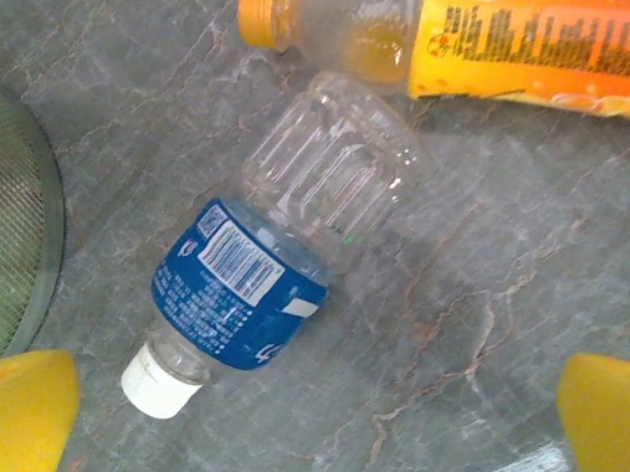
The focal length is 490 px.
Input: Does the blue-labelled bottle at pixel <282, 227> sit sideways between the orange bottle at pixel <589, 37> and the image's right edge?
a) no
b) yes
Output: a
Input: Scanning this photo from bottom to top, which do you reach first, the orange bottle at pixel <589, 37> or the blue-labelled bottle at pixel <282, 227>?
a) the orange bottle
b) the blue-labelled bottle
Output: b
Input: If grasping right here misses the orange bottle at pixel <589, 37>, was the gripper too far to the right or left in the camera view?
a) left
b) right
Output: a
